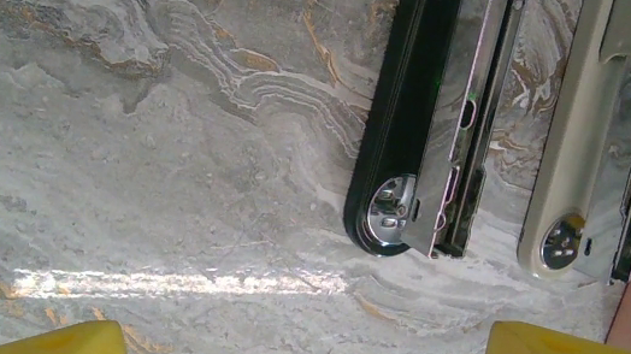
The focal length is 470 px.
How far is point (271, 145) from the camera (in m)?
0.163
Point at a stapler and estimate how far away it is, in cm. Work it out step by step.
Pixel: (419, 175)
Edges: (387, 46), (504, 77)
Apparent span = √((504 − 387)² + (77 − 46)²) = 121 px
Physical span ≈ 4.0 cm
Distance from the camera = focal length × physical span / apparent span = 470 × 4.0 / 121 = 15.5 cm
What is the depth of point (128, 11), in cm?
13.6
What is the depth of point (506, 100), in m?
0.195
